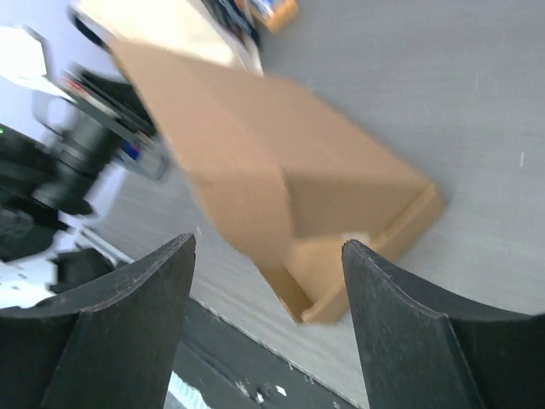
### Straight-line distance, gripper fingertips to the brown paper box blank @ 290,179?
69 millimetres

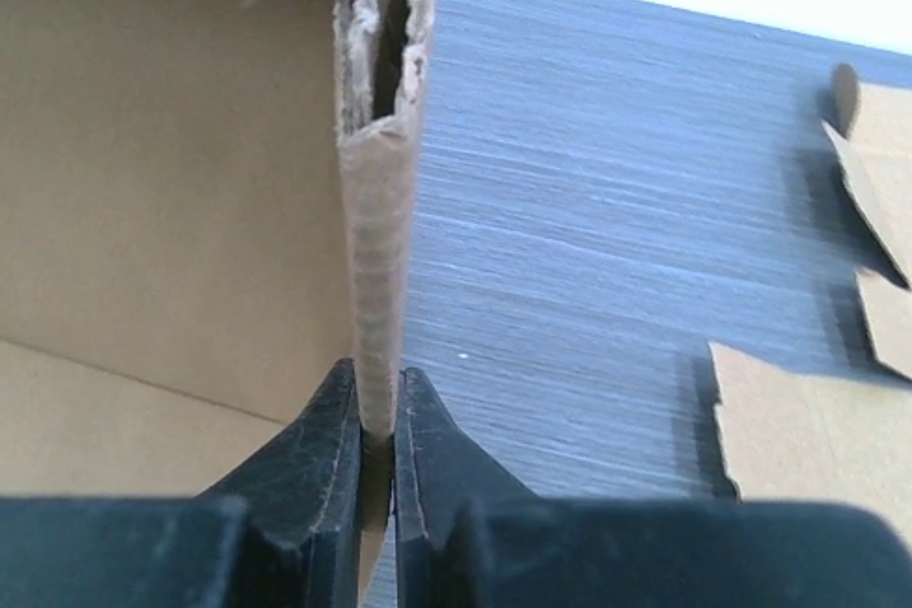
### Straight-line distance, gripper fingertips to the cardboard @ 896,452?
231 millimetres

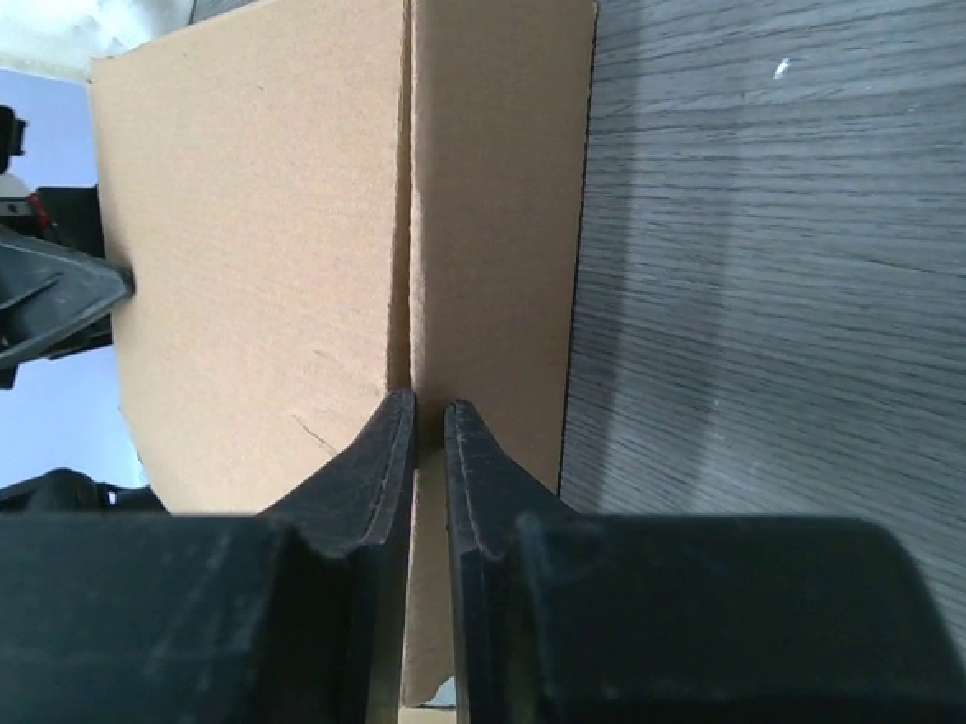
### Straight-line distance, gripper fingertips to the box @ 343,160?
62 millimetres

